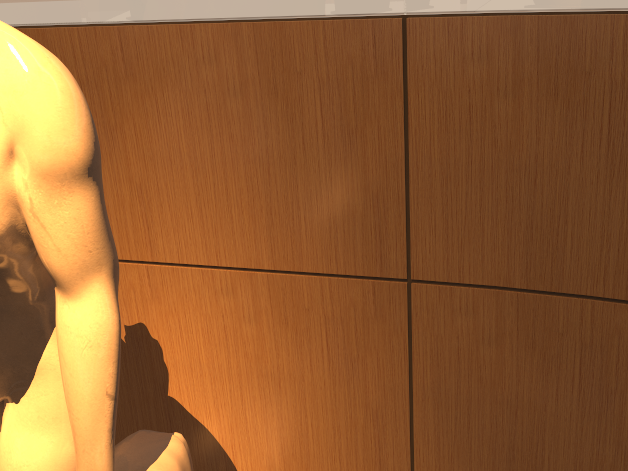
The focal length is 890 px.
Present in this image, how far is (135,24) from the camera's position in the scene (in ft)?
5.55

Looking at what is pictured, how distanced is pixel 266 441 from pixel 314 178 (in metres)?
0.67

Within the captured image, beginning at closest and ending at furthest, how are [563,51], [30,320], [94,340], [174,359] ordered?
[94,340] → [30,320] → [563,51] → [174,359]

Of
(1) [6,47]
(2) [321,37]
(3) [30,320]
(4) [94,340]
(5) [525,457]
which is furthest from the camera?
(5) [525,457]

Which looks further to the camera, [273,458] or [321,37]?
[273,458]

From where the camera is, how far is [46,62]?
3.56 ft

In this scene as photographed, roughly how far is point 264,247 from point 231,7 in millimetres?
486

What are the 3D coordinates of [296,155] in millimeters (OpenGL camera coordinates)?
(-34, 154, -1714)

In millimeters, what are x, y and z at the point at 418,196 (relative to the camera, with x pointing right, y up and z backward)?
(195, 73, -1684)

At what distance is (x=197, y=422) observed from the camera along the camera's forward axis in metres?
2.06

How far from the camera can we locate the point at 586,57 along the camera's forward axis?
149cm

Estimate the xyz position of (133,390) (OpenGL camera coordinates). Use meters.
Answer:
(-0.43, -0.37, -2.07)

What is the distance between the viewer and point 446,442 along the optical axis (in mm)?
1897

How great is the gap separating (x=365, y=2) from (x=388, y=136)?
25 cm

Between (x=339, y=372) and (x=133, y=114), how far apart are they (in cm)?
69

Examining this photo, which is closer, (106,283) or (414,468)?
(106,283)

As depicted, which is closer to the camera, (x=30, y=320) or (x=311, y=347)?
(x=30, y=320)

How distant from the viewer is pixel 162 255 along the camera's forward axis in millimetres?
1891

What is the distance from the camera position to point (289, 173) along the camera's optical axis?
173 centimetres

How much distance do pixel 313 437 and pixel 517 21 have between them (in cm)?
100

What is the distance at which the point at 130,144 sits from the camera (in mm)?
1799

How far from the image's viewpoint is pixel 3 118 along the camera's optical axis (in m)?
1.09

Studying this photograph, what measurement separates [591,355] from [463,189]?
1.31 feet
